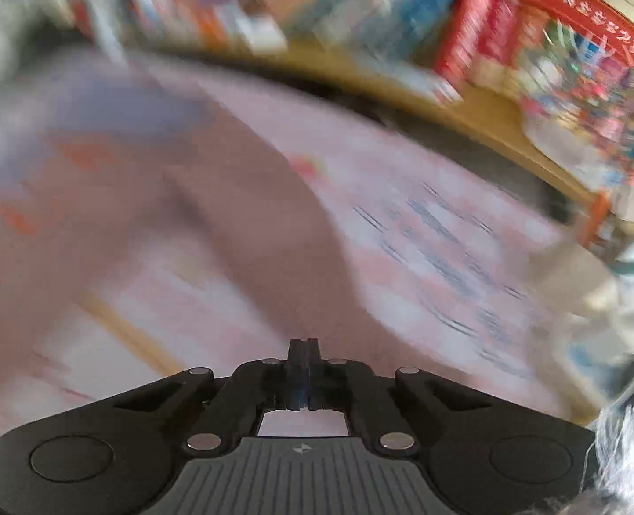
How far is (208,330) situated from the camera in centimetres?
17.7

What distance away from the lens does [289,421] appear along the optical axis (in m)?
0.158

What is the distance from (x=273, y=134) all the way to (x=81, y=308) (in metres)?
0.212

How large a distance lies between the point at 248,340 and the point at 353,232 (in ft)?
0.359

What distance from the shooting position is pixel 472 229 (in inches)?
10.69

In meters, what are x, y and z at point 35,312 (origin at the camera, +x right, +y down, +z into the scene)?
(-0.179, 0.034, 0.150)

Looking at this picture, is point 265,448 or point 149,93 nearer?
point 265,448

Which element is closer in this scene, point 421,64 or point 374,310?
point 374,310

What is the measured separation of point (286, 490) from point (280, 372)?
0.168ft

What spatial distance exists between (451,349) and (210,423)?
187mm

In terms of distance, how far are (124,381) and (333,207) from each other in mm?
187

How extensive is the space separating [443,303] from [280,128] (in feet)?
0.677

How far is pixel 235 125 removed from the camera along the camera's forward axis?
0.276 m

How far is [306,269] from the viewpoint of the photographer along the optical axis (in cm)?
21.2

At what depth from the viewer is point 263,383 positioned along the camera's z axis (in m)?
0.084

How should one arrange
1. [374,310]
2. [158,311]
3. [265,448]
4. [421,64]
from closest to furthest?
[265,448]
[158,311]
[374,310]
[421,64]

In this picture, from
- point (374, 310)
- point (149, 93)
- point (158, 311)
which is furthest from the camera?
point (149, 93)

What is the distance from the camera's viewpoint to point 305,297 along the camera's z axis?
0.202 metres

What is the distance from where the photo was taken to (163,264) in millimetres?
191

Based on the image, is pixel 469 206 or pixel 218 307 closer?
pixel 218 307

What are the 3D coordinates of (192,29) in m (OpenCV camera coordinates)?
(-0.159, -0.305, 0.334)

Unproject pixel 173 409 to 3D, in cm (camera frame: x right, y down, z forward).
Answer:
(-3.1, 3.3, 6.2)

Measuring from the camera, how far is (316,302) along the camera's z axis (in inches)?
7.91
